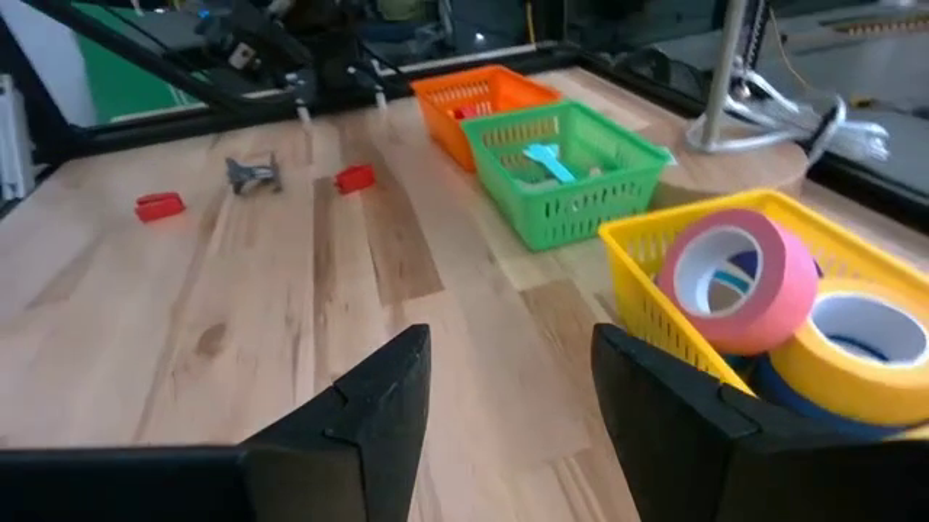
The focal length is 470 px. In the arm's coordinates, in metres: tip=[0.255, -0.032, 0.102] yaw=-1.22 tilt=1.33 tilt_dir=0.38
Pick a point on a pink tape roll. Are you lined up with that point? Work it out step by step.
Pink tape roll: pixel (756, 324)
Where the gripper would land, going straight down: below the picture
Error right in the picture: about 0.095 m
Error up in the picture: about 0.058 m
Picture right, in the arm's axes = (cos(yaw), sin(yaw)) = (cos(-1.22), sin(-1.22)) = (0.344, -0.939)
Picture up, in the arm's axes = (-sin(yaw), cos(yaw)) = (0.939, 0.344)
Move = error right * picture right + error up * picture up = 0.095 * (0.344, -0.939) + 0.058 * (0.939, 0.344) = (0.087, -0.069) m
New position = tip + move = (0.255, -0.032) + (0.087, -0.069) = (0.342, -0.101) m
Distance to move = sqrt(0.087^2 + (-0.069)^2) = 0.111 m
Lined up (within 0.02 m)? 0.111 >= 0.02, so no
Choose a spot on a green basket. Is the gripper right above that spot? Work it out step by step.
Green basket: pixel (556, 212)
Where the gripper would land, going straight down: below the picture
Error right in the picture: about 0.035 m
Error up in the picture: about 0.203 m
Picture right, in the arm's axes = (cos(yaw), sin(yaw)) = (cos(-1.22), sin(-1.22)) = (0.344, -0.939)
Picture up, in the arm's axes = (-sin(yaw), cos(yaw)) = (0.939, 0.344)
Move = error right * picture right + error up * picture up = 0.035 * (0.344, -0.939) + 0.203 * (0.939, 0.344) = (0.203, 0.037) m
New position = tip + move = (0.255, -0.032) + (0.203, 0.037) = (0.458, 0.005) m
Distance to move = sqrt(0.203^2 + 0.037^2) = 0.206 m
Lined up (within 0.02 m)? 0.206 >= 0.02, so no
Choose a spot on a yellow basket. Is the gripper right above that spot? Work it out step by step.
Yellow basket: pixel (636, 237)
Where the gripper would land, going straight down: below the picture
Error right in the picture: about 0.073 m
Error up in the picture: about 0.147 m
Picture right, in the arm's axes = (cos(yaw), sin(yaw)) = (cos(-1.22), sin(-1.22)) = (0.344, -0.939)
Picture up, in the arm's axes = (-sin(yaw), cos(yaw)) = (0.939, 0.344)
Move = error right * picture right + error up * picture up = 0.073 * (0.344, -0.939) + 0.147 * (0.939, 0.344) = (0.163, -0.018) m
New position = tip + move = (0.255, -0.032) + (0.163, -0.018) = (0.418, -0.050) m
Distance to move = sqrt(0.163^2 + (-0.018)^2) = 0.164 m
Lined up (within 0.02 m)? 0.164 >= 0.02, so no
